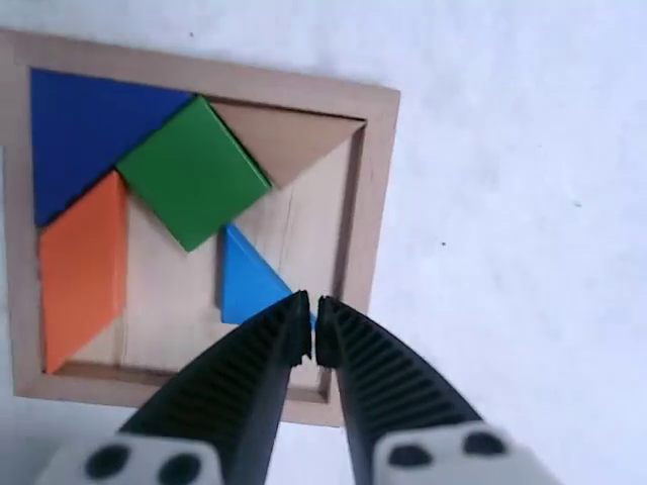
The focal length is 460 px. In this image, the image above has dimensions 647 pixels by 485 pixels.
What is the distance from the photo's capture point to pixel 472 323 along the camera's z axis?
0.172 meters

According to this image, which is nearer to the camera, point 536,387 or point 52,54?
point 52,54

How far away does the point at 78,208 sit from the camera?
0.146m

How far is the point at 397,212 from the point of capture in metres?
0.159

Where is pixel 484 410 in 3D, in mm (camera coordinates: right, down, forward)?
(66, 69, 182)

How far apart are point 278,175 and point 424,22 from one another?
0.066 metres

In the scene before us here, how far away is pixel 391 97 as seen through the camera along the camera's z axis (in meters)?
0.144

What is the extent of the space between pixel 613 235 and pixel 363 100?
0.344 feet

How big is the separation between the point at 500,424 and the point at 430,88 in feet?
0.436

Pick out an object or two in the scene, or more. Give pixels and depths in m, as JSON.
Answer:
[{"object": "wooden tray", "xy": [379, 202], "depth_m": 0.151}, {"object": "green square", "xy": [193, 172], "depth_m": 0.144}, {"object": "brown triangle", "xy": [288, 141], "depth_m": 0.145}, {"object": "light blue triangle", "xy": [248, 278], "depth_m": 0.159}, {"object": "orange parallelogram", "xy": [82, 274], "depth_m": 0.152}, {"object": "dark blue triangle", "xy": [86, 125], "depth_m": 0.141}]

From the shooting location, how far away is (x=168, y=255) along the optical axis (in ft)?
0.523

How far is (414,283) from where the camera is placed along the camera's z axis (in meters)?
0.166

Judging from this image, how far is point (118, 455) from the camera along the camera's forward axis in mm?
73

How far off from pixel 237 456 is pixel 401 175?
10.7 cm

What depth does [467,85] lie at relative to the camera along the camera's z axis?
151mm

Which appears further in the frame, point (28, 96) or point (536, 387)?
point (536, 387)

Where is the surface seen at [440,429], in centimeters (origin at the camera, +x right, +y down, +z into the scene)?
(2.1, 3.3, 7.8)

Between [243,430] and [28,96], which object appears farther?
[28,96]
